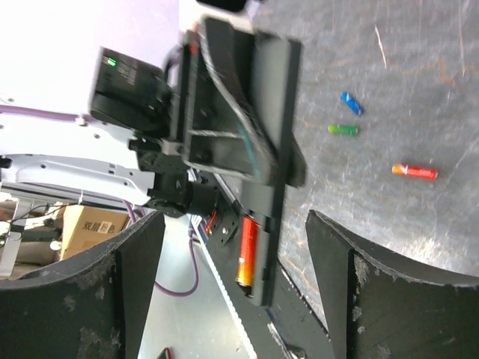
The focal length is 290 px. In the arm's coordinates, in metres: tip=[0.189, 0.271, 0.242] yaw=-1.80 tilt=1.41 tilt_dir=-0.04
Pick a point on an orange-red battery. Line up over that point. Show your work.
Orange-red battery: at (247, 250)
Spot straight below the gripper: (265, 223)
Error right in the picture ~ -0.021 m
Error up in the picture ~ -0.011 m
Picture right, in the arm's axes = (cos(yaw), sin(yaw)) = (cos(-1.80), sin(-1.80)) = (-0.227, -0.974)
Picture up, in the arm's axes = (-sin(yaw), cos(yaw)) = (0.974, -0.227)
Move = error right * picture right + error up * picture up = -0.021 * (-0.227, -0.974) + (-0.011) * (0.974, -0.227) = (-0.006, 0.023) m
New position = tip + move = (0.189, 0.271) + (-0.006, 0.023) = (0.183, 0.294) m
Distance to move = sqrt((-0.006)**2 + 0.023**2) = 0.024 m
Lined up before the move (within 0.02 m)? 0.024 >= 0.02, so no
